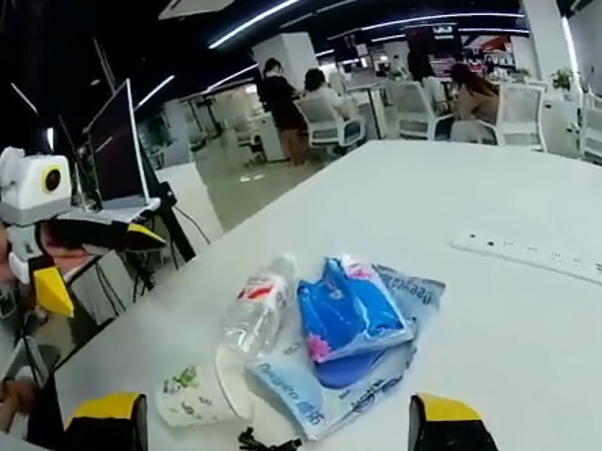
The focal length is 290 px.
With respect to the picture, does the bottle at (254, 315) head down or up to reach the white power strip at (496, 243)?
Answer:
up
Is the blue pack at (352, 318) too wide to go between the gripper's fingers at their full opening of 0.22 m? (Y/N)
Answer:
N
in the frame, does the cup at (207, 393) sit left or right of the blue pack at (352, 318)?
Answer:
left
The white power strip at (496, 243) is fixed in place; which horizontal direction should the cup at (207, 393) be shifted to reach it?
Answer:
right
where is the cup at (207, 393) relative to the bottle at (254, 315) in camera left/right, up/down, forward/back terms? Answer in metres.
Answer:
0.038 m to the left; 0.059 m down; 0.076 m back
